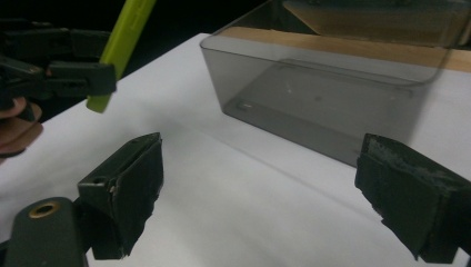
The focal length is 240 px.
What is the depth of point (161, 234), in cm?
22.4
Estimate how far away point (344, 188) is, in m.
0.218
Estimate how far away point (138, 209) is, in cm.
7.3
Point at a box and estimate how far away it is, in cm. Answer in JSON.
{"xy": [291, 47], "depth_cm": 40.2}
